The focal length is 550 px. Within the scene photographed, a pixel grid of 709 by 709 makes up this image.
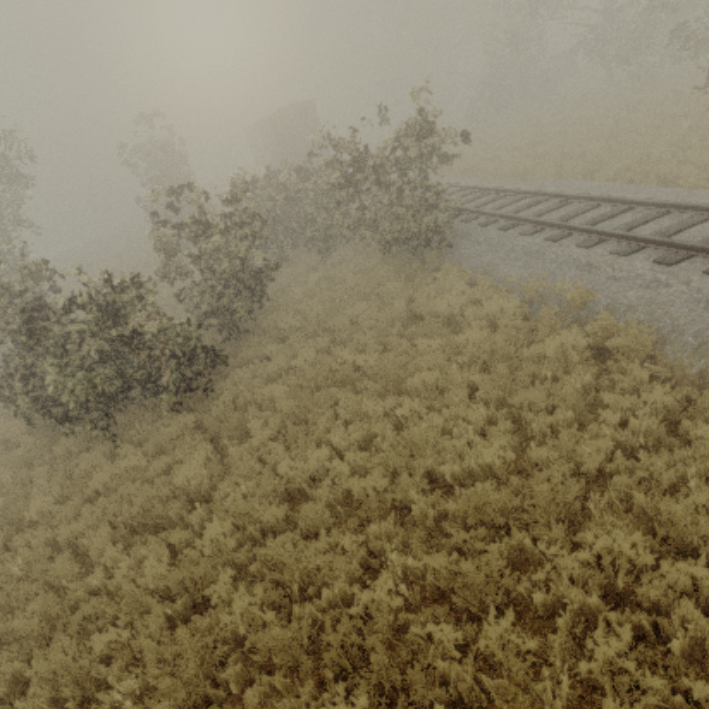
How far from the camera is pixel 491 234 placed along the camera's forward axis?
14673 millimetres

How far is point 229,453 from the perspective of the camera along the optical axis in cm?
957

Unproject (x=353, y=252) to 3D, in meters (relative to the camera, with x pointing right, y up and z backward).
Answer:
(-0.10, 3.40, -18.62)

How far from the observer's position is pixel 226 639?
6.07m

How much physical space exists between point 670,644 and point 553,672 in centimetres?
96

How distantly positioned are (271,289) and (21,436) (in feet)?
27.6

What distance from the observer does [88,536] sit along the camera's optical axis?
836 cm

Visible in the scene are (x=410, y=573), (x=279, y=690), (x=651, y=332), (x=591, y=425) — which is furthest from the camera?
(x=651, y=332)

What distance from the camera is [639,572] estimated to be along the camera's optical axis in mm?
5577

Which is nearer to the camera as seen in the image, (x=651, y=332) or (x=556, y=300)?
(x=651, y=332)

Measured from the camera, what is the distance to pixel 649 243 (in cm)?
1067

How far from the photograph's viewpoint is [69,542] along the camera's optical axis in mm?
8753

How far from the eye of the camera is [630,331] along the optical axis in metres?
8.12

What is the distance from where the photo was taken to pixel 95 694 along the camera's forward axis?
5.78m

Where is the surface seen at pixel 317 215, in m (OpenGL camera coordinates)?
(-1.34, 4.72, -19.03)

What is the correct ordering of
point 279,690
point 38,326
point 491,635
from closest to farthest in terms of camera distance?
1. point 491,635
2. point 279,690
3. point 38,326

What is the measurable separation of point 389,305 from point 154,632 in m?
8.86

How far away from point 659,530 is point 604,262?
6606mm

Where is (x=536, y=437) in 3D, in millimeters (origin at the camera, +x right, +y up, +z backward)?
(2436, -1148, -7608)

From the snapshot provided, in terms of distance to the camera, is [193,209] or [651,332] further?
[193,209]

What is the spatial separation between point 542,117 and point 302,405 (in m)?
28.4

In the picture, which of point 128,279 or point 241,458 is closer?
point 241,458
